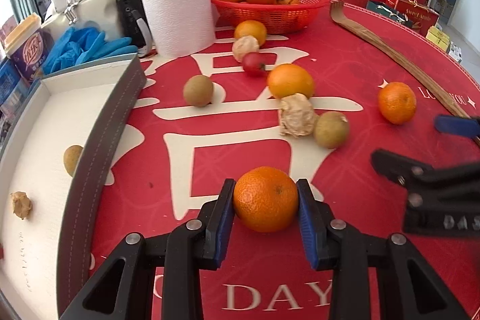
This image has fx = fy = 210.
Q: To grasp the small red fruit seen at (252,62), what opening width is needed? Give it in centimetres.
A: 2cm
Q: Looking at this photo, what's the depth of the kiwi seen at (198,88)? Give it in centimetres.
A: 16cm
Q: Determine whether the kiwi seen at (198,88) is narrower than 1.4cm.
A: nope
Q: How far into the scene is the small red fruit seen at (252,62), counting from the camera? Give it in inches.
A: 7in
